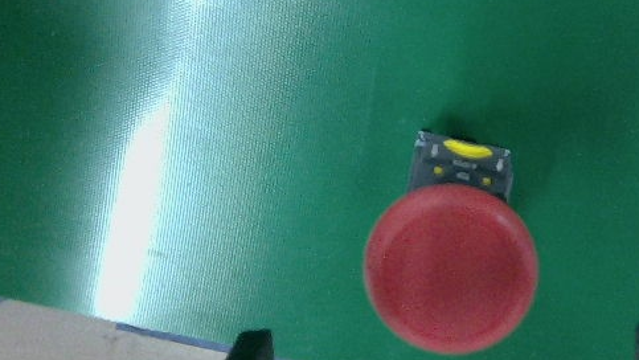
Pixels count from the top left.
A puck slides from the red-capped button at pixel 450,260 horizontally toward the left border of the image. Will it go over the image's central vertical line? Yes.
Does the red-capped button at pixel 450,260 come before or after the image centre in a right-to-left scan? Before.
